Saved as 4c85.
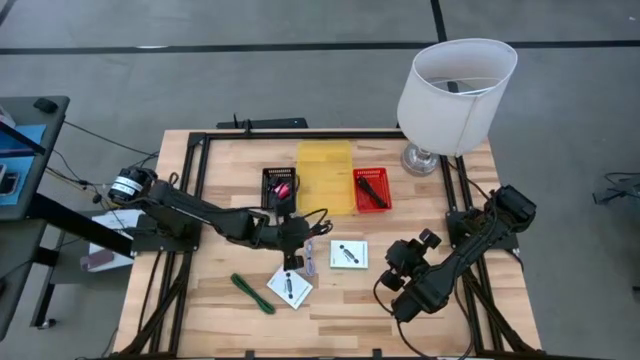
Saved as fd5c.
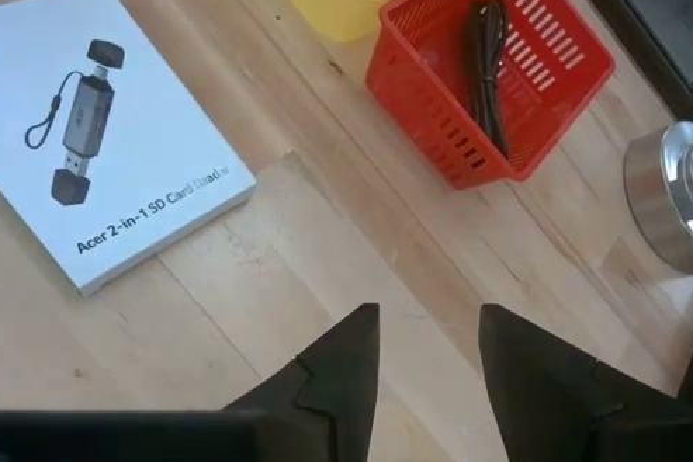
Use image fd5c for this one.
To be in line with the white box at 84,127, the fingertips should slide 0.134 meters to the left.
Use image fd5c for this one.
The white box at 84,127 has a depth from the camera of 0.184 meters.
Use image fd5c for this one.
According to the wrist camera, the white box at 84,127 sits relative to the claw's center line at 0.035 meters up.
